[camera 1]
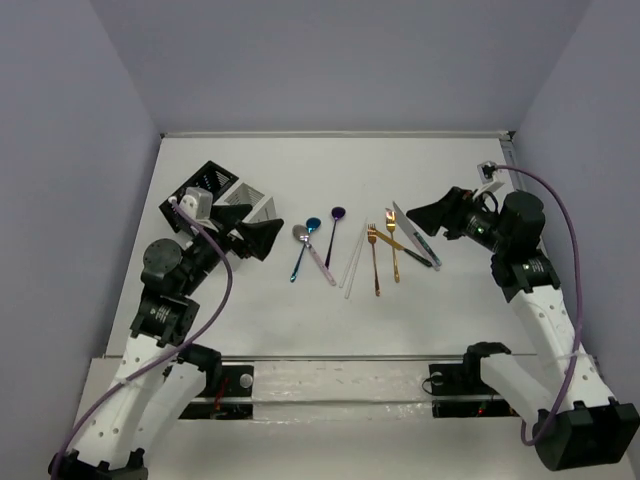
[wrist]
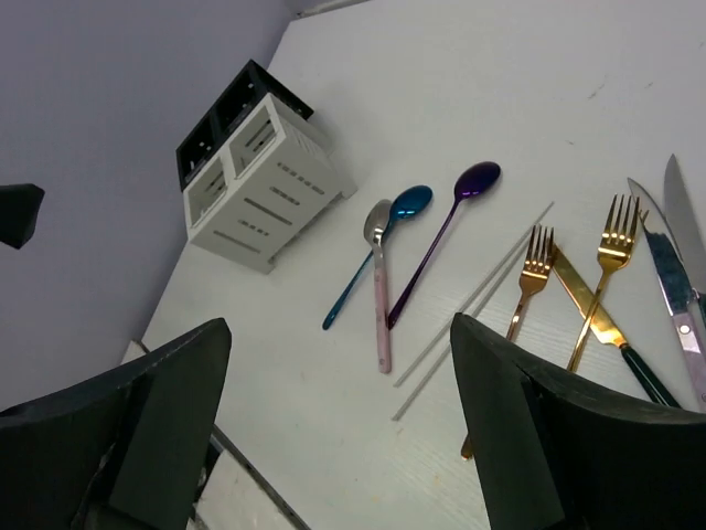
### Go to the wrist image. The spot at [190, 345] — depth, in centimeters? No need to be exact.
Approx. 11 cm.

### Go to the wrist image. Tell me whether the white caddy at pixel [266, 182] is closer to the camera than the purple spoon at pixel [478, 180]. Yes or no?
No.

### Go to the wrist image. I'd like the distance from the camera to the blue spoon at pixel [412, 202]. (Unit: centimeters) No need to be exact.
Approx. 49 cm.

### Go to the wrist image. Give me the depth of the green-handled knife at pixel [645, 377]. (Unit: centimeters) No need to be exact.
Approx. 30 cm.

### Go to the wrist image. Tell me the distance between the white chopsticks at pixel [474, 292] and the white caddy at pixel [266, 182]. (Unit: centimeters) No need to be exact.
Approx. 27 cm.

